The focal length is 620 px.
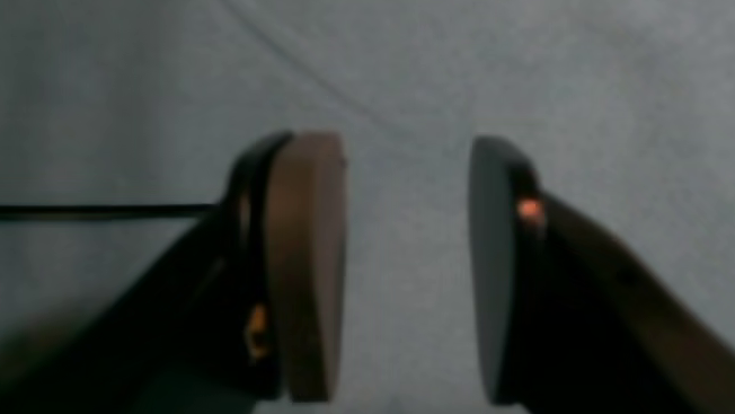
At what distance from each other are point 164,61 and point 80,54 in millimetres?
25

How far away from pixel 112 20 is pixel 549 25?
139mm

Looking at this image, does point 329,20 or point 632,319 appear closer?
point 632,319

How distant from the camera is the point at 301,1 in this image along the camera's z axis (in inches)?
7.85

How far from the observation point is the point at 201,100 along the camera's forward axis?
0.194 metres

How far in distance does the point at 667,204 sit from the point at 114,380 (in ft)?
0.584

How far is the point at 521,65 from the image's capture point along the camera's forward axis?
0.198 m

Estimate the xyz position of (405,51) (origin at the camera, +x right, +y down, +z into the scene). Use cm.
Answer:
(1.2, -5.0, 19.8)

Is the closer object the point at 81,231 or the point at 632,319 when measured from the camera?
the point at 632,319

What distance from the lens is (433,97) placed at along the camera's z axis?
0.644 feet

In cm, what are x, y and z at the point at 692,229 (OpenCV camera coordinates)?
(10.4, 0.7, 19.1)

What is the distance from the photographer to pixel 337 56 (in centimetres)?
19.7

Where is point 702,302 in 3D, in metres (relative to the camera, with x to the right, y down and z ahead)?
(0.105, 0.030, 0.187)

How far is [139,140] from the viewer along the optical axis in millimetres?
192

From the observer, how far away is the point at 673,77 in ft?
0.652

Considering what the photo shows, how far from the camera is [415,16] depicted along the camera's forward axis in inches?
7.87

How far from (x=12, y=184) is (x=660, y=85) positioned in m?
0.203

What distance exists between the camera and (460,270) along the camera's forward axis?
0.189 meters

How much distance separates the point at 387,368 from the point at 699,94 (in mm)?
135

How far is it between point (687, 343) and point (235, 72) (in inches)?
6.35
